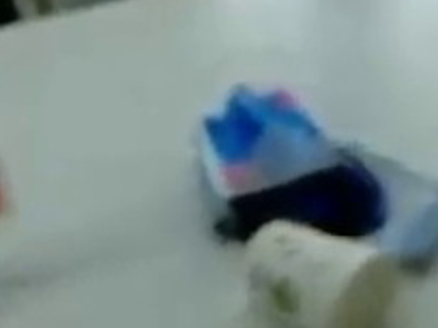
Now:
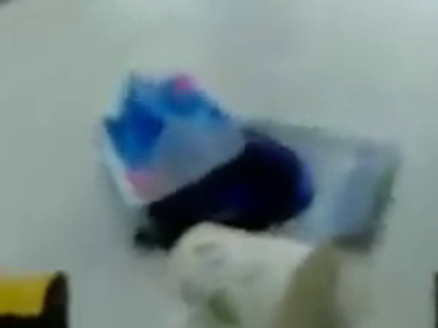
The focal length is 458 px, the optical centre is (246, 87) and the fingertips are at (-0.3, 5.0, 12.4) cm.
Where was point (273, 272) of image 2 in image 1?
[338, 270]
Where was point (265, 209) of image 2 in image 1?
[340, 221]
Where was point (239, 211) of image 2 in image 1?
[317, 216]
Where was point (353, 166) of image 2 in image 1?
[427, 201]
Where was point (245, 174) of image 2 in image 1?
[330, 188]
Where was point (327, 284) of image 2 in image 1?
[382, 298]
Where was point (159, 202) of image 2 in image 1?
[249, 196]
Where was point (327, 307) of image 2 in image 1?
[378, 318]
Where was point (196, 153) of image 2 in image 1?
[291, 158]
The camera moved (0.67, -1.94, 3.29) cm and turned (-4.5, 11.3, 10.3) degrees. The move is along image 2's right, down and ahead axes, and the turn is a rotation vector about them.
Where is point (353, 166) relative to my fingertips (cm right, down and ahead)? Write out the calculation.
Match in image 1: (427, 201)
Lens distortion: too large to triangulate
Estimated depth ≈ 34.6 cm
Right of the camera ≈ 8.3 cm
Down from the camera ≈ 6.1 cm
Offset = (right, down, depth) - fingertips = (8.3, 6.1, 34.6) - (-0.3, 5.0, 12.4) = (8.6, 1.1, 22.2) cm
Between the fingers? no
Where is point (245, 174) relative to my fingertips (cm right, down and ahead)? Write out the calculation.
Match in image 1: (330, 188)
Lens distortion: small
Without the rotation = (330, 188) rotated by (4.5, -11.3, -10.3) degrees = (252, 141)
Disparity in y = 141 - 174 = -33 px
Pixels from centre = 141 - 87 = 54 px
Depth = (focal length * move down - pixels from centre * move ahead) / disparity = (458 * (-1.94) - 54 * 3.29) / (-33) = (-888.52 - 177.66) / (-33) = -1066.18 / (-33) = 32.3 cm
Right of the camera = (x - centre x) * depth / focal length = (245 - 246) * 32.3 / 458 = -0.1 cm
Down from the camera = (y - centre y) * depth / focal length = (174 - 87) * 32.3 / 458 = 6.1 cm
Offset = (right, down, depth) - fingertips = (-0.1, 6.1, 32.3) - (-0.3, 5.0, 12.4) = (0.2, 1.1, 19.9) cm
Between the fingers? no
